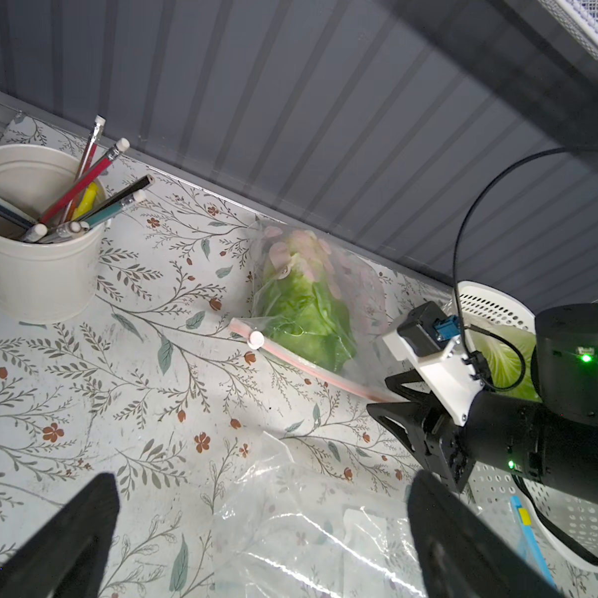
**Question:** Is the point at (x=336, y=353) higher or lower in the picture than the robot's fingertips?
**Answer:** Higher.

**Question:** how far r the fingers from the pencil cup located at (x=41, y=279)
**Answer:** 24.6 centimetres.

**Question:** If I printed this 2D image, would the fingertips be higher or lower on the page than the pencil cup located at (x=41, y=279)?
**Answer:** Lower.

